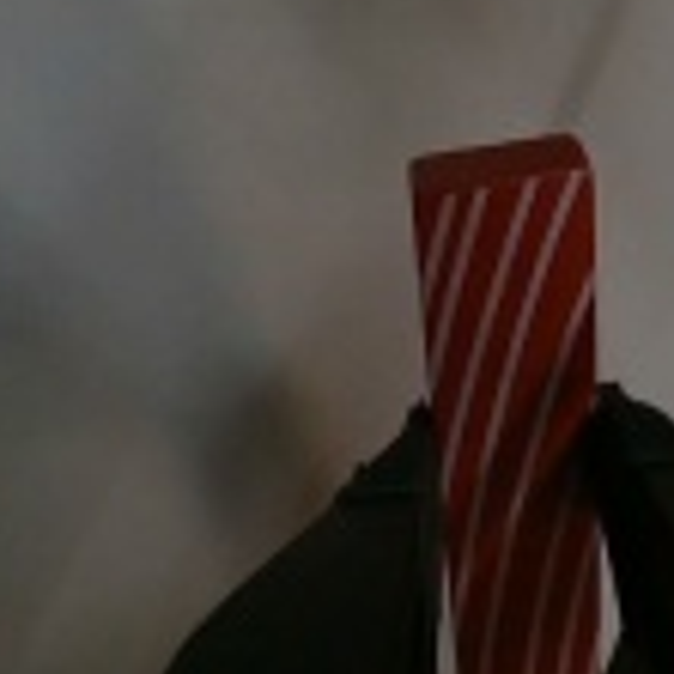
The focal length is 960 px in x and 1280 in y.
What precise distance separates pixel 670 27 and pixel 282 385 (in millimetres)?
126

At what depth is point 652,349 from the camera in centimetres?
24.6

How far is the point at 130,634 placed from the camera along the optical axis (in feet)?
0.608

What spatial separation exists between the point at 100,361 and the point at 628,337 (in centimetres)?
13.4

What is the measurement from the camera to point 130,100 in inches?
6.85

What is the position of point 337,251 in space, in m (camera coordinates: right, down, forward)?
(0.000, -0.013, 0.197)

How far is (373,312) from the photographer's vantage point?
20.3 centimetres

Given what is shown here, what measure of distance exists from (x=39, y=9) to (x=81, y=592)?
0.250 ft

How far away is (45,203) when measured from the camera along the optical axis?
0.169m

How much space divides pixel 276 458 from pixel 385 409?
0.026 m

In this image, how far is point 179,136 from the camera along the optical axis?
17.9 centimetres

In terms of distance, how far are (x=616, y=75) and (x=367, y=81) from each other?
7.2cm

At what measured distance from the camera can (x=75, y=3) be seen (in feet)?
0.551

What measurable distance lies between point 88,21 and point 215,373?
53mm

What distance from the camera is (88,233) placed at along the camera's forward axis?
17.3cm

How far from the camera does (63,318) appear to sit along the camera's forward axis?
0.173 meters

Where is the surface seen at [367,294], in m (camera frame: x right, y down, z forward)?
(0.007, -0.007, 0.202)

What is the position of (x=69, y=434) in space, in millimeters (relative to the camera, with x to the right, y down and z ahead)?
(-46, 13, 176)
